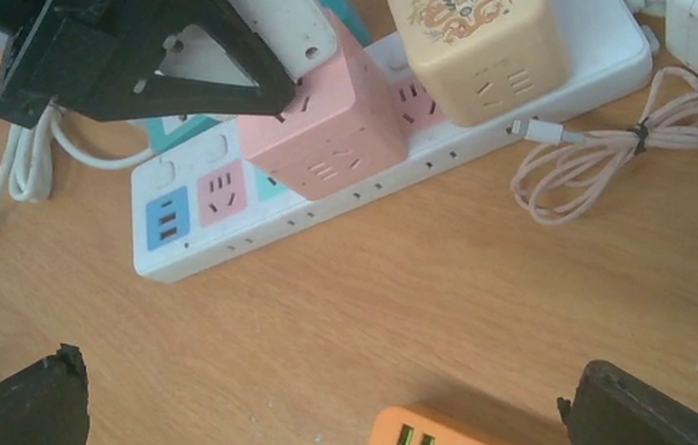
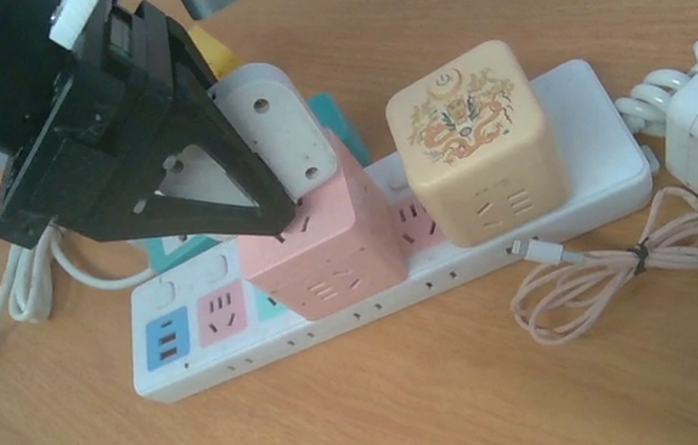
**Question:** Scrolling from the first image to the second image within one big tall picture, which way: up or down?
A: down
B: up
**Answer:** B

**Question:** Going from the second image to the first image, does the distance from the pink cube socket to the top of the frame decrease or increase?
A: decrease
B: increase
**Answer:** A

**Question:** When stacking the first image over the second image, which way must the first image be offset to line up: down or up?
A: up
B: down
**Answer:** B

